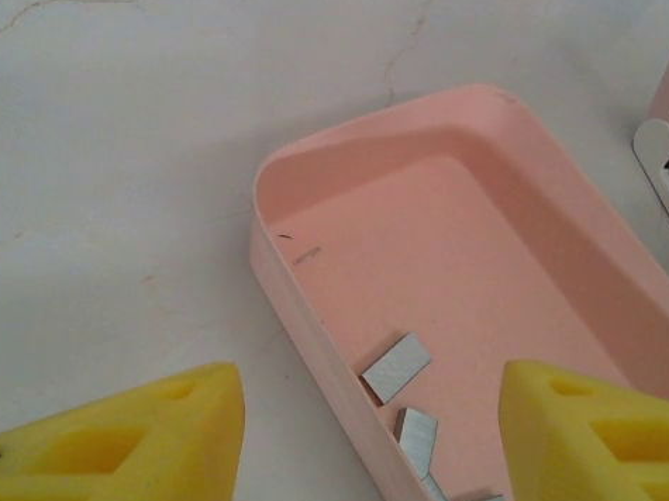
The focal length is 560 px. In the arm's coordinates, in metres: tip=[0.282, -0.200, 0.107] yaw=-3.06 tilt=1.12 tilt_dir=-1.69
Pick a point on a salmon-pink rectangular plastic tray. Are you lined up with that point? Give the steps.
Salmon-pink rectangular plastic tray: pixel (435, 218)
Going straight down, the gripper lands at: (255, 473)
Error right in the image ~ 0.067 m
Error up in the image ~ 0.102 m
Image right, in the arm's axes = (cos(yaw), sin(yaw)) = (cos(-3.06), sin(-3.06)) = (-0.997, -0.082)
Image up, in the arm's axes = (-sin(yaw), cos(yaw)) = (0.082, -0.997)
Move = error right * image right + error up * image up = 0.067 * (-0.997, -0.082) + 0.102 * (0.082, -0.997) = (-0.058, -0.107) m
Target = tip + move = (0.282, -0.200) + (-0.058, -0.107) = (0.224, -0.307) m
Length of the move = sqrt((-0.058)**2 + (-0.107)**2) = 0.122 m
Lined up (within 0.02 m)? 0.122 >= 0.02, so no
